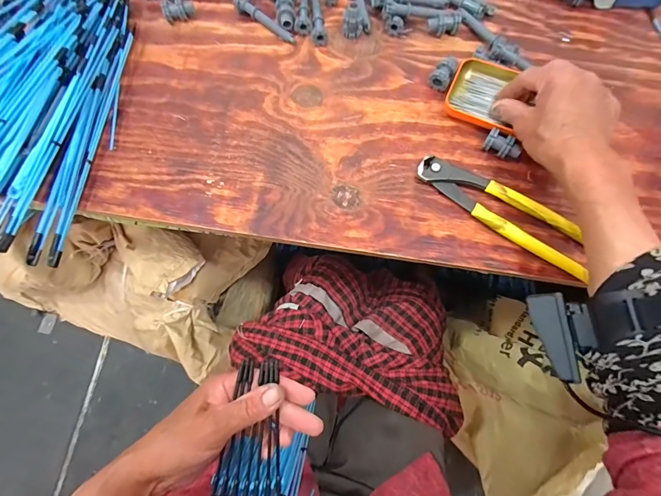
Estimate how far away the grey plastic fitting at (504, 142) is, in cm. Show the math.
Edges: (486, 137), (521, 154)
Real size ≈ 4.1 cm
Size in pixels = √((521 - 486)² + (154 - 137)²) = 39 px
Focal length ≈ 360 px
Depth = focal length · real size / size in pixels = 360 · 4.1 / 39 = 37.8 cm
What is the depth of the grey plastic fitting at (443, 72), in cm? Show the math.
Edges: (451, 56), (434, 90)
Real size ≈ 4.3 cm
Size in pixels = √((451 - 434)² + (90 - 56)²) = 38 px
Depth = focal length · real size / size in pixels = 360 · 4.3 / 38 = 40.7 cm
